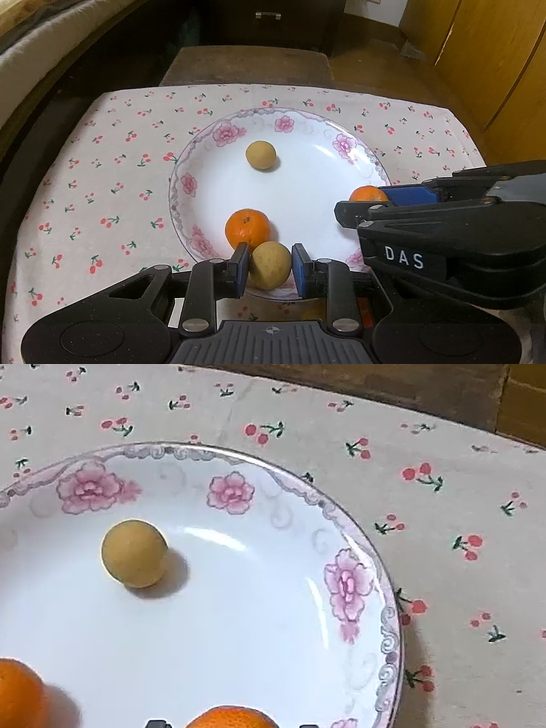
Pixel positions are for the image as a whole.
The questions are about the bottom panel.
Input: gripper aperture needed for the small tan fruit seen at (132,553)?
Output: 1.1 inches
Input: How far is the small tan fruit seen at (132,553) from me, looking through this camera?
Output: 9.1 inches
